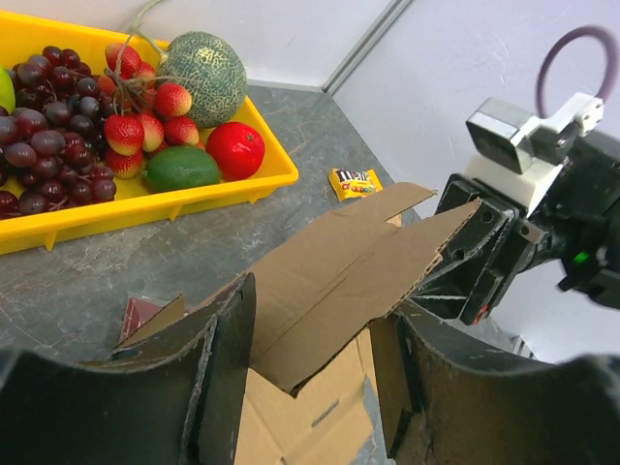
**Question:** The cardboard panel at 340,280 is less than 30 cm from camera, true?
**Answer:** yep

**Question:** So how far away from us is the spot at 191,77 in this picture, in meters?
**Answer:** roughly 0.450 m

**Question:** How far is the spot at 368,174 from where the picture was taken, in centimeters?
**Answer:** roughly 75.5 cm

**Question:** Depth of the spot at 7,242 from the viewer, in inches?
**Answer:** roughly 11.7 in

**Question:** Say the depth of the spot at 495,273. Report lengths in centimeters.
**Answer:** roughly 27.6 cm

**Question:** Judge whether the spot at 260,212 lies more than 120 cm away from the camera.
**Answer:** nope

